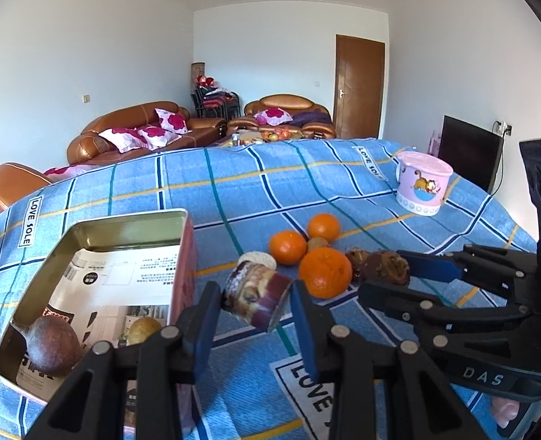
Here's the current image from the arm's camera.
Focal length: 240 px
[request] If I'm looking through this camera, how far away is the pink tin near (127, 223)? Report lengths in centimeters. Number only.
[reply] 21.9
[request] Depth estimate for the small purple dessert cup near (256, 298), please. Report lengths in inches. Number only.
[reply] 4.3
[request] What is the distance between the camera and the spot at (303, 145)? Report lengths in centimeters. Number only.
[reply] 41.4
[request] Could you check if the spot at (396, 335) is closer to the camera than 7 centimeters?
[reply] no
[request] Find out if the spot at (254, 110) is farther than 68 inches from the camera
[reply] yes
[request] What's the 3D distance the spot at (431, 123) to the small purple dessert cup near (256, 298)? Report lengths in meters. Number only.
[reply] 3.282
